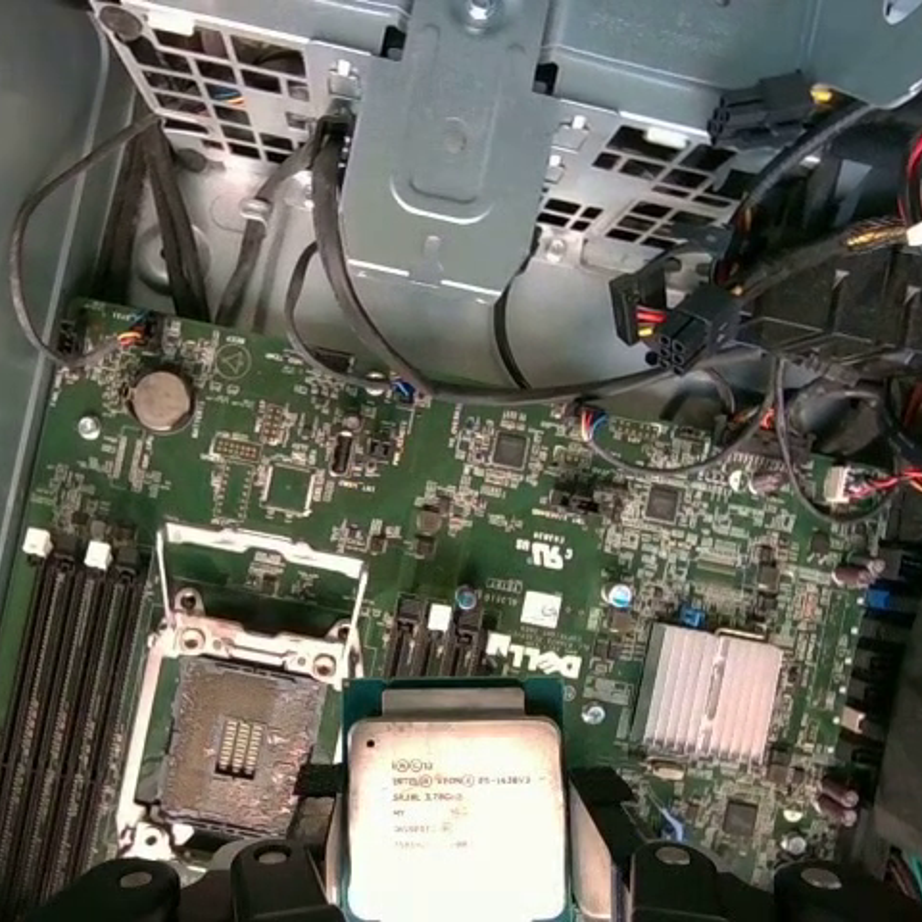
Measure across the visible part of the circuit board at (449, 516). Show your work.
Real size ≈ 29.0 cm
Opposite edges: (116, 355), (840, 706)
Size in pixels = √((840 − 116)² + (706 − 355)²) = 805 px
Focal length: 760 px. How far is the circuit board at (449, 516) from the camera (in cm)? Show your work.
Distance from the camera = focal length × real size / size in pixels = 760 × 29.0 / 805 = 27.4 cm
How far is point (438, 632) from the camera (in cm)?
26.4
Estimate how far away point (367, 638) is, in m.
0.268
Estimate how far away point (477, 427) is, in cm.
27.0
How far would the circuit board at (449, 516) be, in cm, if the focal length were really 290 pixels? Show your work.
Distance from the camera = focal length × real size / size in pixels = 290 × 29.0 / 805 = 10.4 cm
